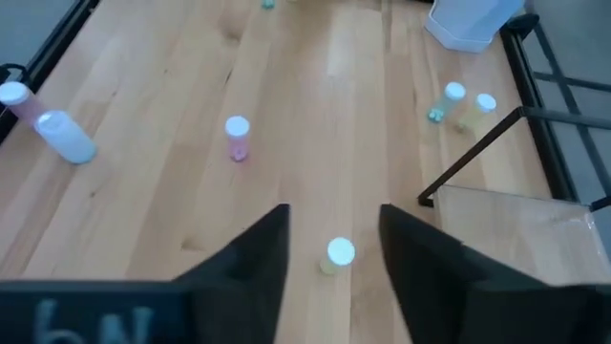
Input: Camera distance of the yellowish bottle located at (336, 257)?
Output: It's roughly 29.3 centimeters from the lens.
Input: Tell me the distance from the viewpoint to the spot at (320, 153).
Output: About 41.7 centimeters.
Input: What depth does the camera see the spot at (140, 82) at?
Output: Depth: 43.2 centimeters.
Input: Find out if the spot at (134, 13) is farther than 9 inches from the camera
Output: Yes.
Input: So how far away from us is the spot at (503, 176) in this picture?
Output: Depth: 44.3 centimeters.
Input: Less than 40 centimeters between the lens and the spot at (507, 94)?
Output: No.
